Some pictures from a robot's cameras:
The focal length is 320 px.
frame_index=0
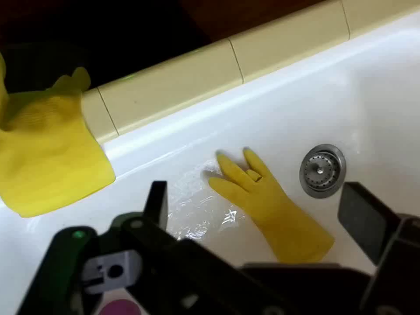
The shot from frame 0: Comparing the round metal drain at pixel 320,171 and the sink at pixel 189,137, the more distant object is the round metal drain.
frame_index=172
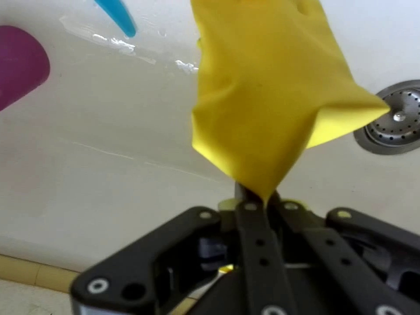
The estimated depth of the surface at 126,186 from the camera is 483 mm.
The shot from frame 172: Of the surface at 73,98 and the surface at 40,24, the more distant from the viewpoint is the surface at 73,98.
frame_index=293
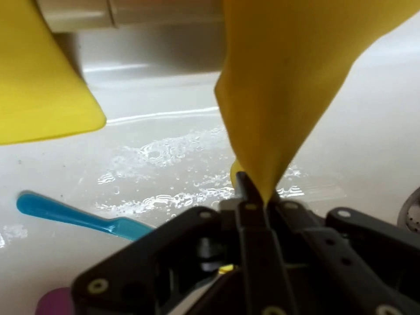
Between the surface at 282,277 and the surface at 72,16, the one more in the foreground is the surface at 282,277.
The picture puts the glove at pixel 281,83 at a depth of 127 mm.
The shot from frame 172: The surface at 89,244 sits 446 mm from the camera.
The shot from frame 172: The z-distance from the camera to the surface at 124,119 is 427 mm.
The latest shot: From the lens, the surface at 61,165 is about 314 mm away.
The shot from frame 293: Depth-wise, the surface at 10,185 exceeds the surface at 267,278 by 231 mm.
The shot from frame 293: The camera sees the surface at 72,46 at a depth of 125 mm.
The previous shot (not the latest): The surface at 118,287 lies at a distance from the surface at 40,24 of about 363 mm.
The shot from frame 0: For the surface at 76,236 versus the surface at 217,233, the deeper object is the surface at 217,233.
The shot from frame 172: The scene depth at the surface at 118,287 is 84 mm.
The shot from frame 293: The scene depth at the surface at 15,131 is 176 mm.
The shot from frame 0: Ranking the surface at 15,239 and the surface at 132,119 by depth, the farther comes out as the surface at 15,239.
